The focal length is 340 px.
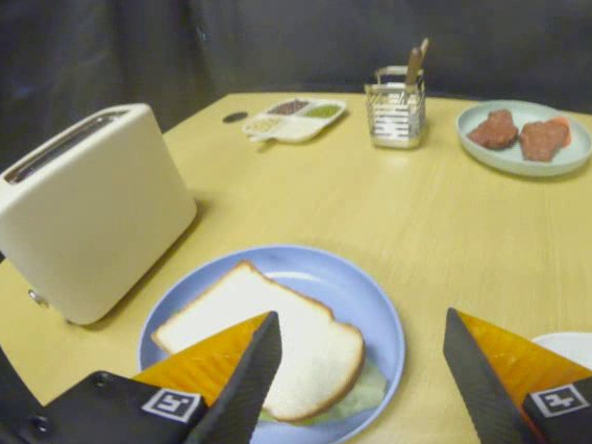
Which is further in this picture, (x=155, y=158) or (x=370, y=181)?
(x=370, y=181)

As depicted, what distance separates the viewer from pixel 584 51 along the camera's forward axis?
41.2cm

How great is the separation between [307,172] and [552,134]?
0.36 metres

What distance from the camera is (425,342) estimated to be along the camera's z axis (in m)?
0.23

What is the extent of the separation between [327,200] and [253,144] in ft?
0.77

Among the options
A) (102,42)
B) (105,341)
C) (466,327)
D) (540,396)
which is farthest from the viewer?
(102,42)

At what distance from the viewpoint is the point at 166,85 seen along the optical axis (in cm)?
80.2

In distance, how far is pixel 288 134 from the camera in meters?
0.54

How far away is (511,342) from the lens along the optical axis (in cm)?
9.9

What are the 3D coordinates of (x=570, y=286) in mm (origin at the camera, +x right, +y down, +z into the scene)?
(232, 74, 223)

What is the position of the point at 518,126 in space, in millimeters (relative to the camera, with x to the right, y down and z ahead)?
(335, -165, 422)

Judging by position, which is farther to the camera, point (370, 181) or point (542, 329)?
point (370, 181)

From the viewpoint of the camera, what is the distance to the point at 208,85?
91.7cm

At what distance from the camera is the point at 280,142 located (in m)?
0.55

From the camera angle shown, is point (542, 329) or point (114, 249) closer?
point (542, 329)

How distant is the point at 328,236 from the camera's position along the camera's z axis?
0.35m

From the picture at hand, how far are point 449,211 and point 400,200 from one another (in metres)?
0.06

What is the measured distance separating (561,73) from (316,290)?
0.69 m

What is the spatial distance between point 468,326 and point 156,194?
0.33 metres

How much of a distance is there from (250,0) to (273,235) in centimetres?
74.4

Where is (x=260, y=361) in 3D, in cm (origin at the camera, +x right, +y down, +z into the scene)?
(-1.6, 6.1, 12.1)

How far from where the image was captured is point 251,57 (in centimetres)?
82.2

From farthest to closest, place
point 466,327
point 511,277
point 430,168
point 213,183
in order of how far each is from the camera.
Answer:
1. point 213,183
2. point 430,168
3. point 511,277
4. point 466,327
